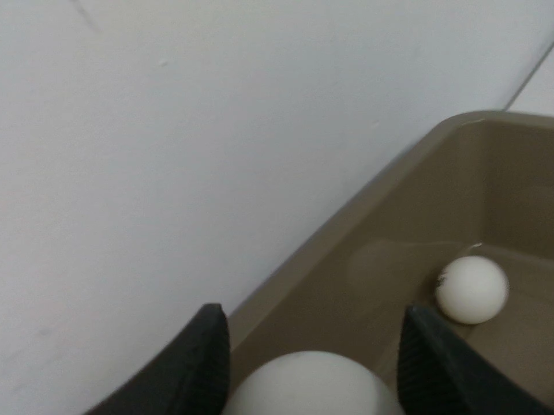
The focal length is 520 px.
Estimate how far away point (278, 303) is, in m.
0.22
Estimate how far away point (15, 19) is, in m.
0.13
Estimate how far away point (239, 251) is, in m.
0.24
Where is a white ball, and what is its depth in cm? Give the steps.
Location: (472, 280)
Endpoints: (466, 323), (477, 256)
Size in pixels = √((477 − 466)² + (323 − 256)²) = 68 px
True size ≈ 3.8 cm
Depth = focal length × true size / size in pixels = 520 × 3.8 / 68 = 29.1 cm
